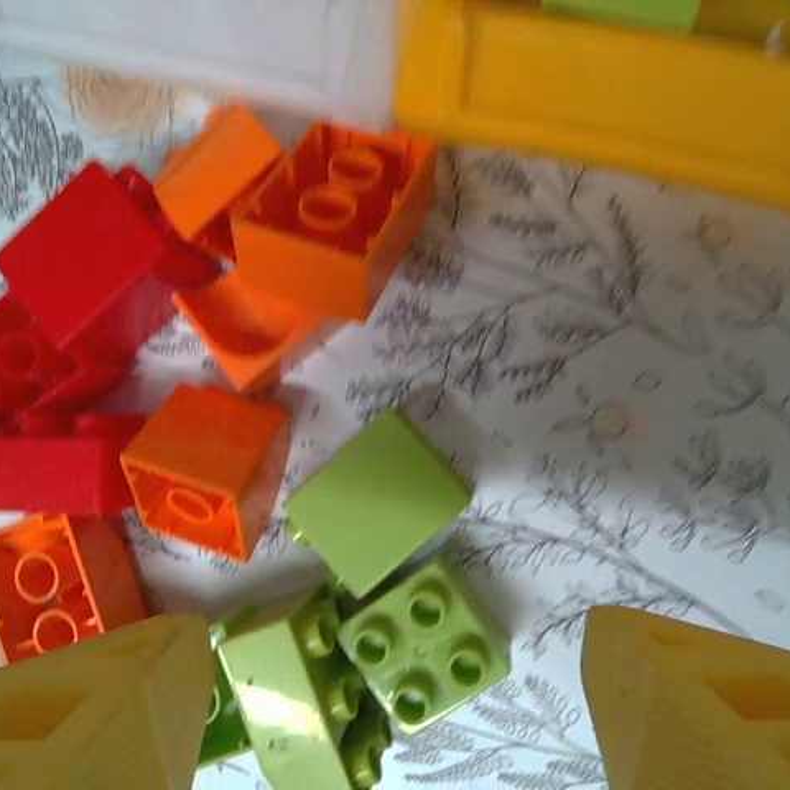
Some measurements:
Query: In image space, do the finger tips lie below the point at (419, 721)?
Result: No.
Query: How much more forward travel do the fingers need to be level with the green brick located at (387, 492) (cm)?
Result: Around 6.5 cm.
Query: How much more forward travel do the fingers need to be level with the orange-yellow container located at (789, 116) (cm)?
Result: Around 6.3 cm.
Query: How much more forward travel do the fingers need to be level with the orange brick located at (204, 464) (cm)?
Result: Around 6.3 cm.
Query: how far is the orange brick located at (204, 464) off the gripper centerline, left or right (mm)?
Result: Left by 45 mm.
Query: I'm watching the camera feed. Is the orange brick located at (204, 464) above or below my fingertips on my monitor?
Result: Above.
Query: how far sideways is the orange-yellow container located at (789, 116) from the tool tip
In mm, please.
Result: Right by 76 mm.
